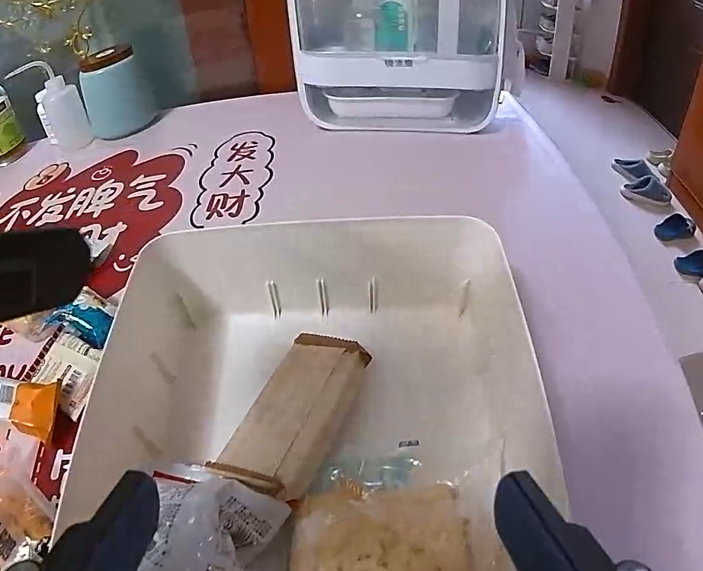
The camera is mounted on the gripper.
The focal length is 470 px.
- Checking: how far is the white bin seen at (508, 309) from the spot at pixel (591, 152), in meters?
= 2.125
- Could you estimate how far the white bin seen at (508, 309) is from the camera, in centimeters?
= 26.5
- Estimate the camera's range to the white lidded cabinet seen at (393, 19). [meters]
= 0.491
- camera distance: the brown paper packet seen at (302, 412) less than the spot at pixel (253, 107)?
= yes
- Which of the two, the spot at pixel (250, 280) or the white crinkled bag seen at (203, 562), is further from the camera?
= spot at pixel (250, 280)
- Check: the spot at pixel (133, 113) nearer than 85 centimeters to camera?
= yes
